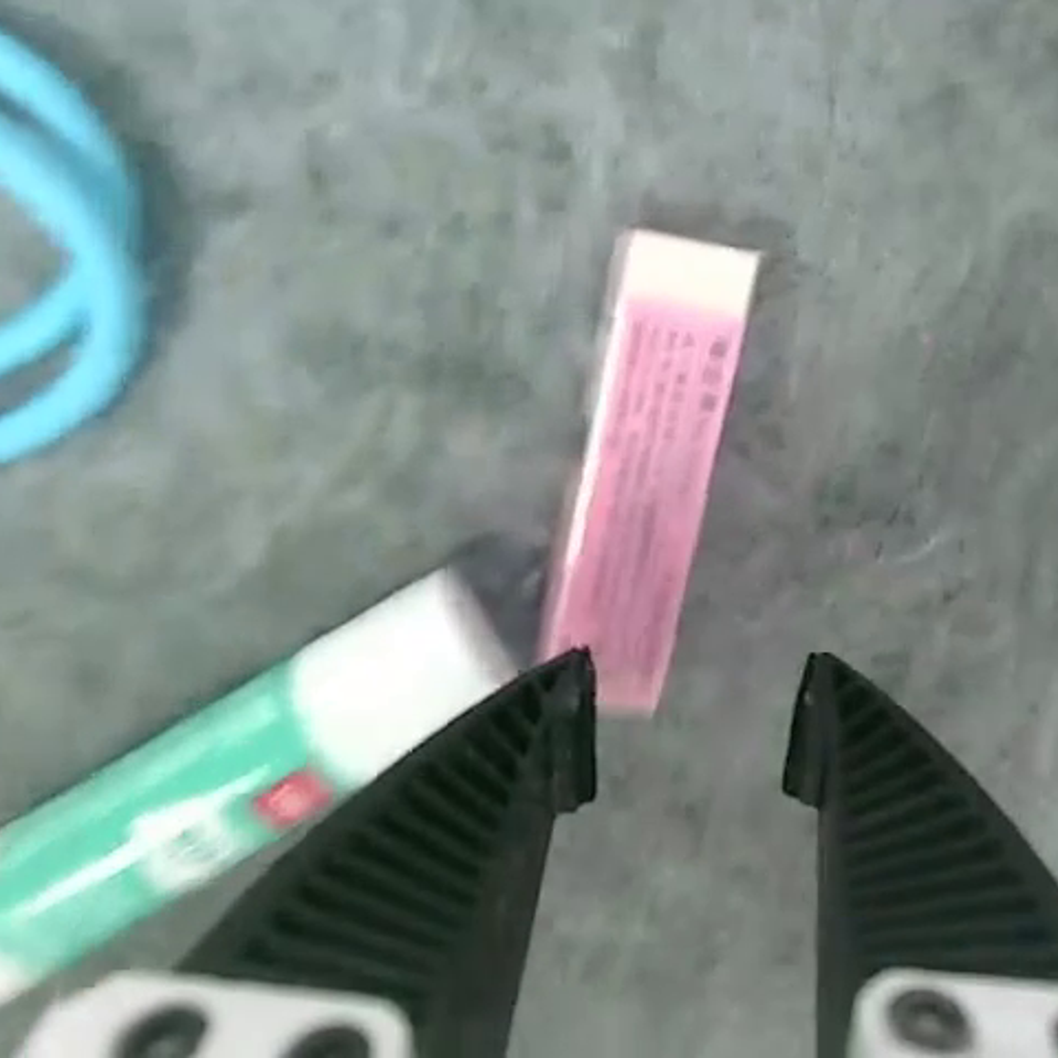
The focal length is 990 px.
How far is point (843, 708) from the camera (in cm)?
11.6
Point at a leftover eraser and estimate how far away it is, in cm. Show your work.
Pixel: (671, 452)
Opposite edges: (582, 462), (707, 488)
Size in the image = sqrt((707 - 582)**2 + (488 - 462)**2) = 128 px
Physical size ~ 1.6 cm
Distance = focal length * physical size / size in the image = 990 * 1.6 / 128 = 12.4 cm
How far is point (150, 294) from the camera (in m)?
0.123
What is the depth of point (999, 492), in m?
0.148
